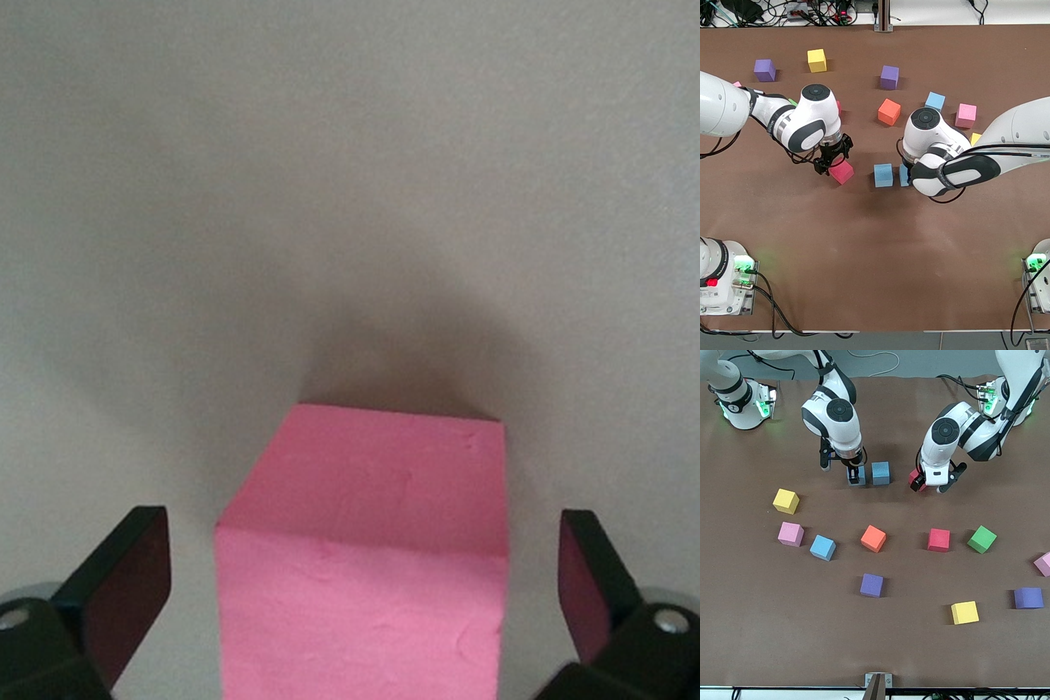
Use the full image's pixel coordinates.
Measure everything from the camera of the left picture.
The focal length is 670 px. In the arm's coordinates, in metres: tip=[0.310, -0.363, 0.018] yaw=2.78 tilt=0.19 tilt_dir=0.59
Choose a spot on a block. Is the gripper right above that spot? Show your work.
Block: pixel (367, 564)
Where the gripper would land: (364, 548)
Error right in the image ~ 0.007 m
Error up in the image ~ 0.016 m (measured in the arm's xy plane; from this camera angle, the point appears below the landing spot)
Image right, in the arm's axes = (cos(yaw), sin(yaw)) = (cos(2.78), sin(2.78)) = (-0.935, 0.354)
Image up, in the arm's axes = (-sin(yaw), cos(yaw)) = (-0.354, -0.935)
Move = error right * image right + error up * image up = 0.007 * (-0.935, 0.354) + 0.016 * (-0.354, -0.935) = (-0.012, -0.012) m
Target = tip + move = (0.310, -0.363) + (-0.012, -0.012) = (0.298, -0.375) m
Length of the move = sqrt((-0.012)**2 + (-0.012)**2) = 0.017 m
Lined up (within 0.02 m)? 0.017 < 0.02, so yes
